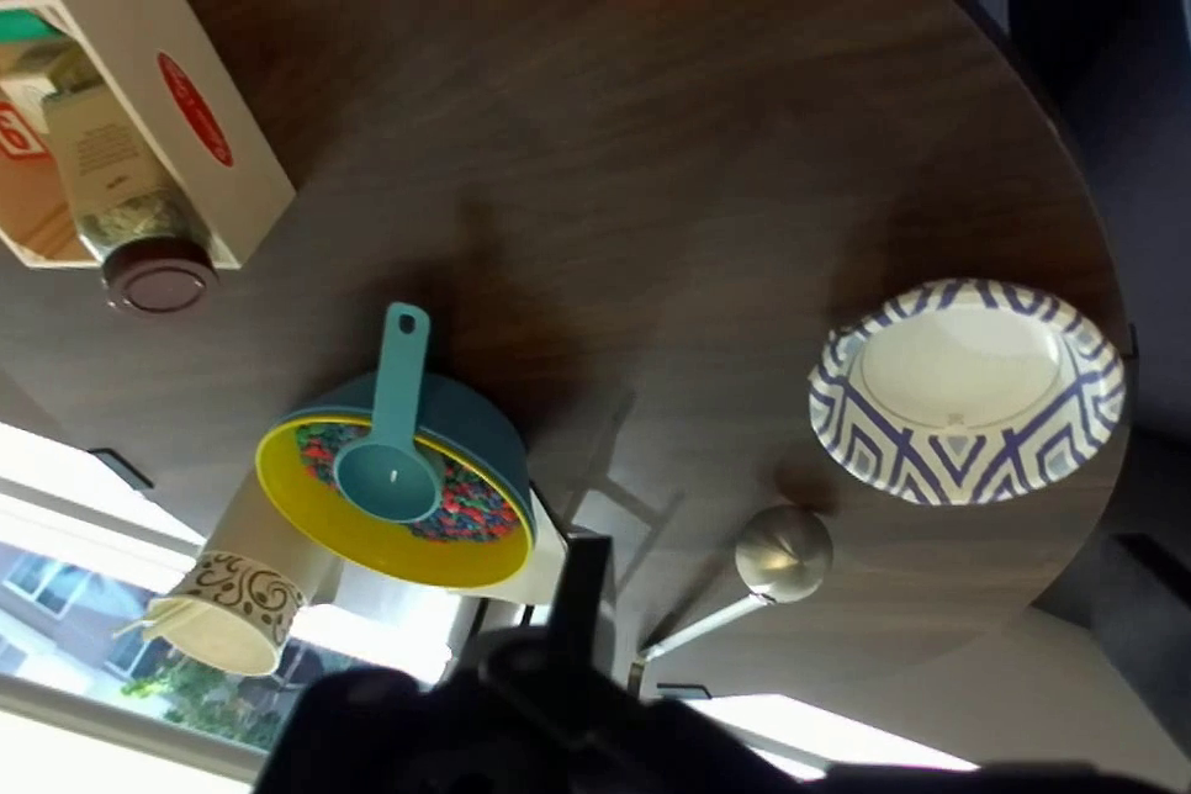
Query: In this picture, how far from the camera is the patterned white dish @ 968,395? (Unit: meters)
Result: ~0.484 m.
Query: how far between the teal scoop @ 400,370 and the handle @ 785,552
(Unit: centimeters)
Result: ~26.4 cm.
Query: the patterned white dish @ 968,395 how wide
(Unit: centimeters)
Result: ~15.2 cm.
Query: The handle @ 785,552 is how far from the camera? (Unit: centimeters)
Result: ~58.4 cm.
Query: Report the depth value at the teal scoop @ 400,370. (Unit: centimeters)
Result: ~47.3 cm.
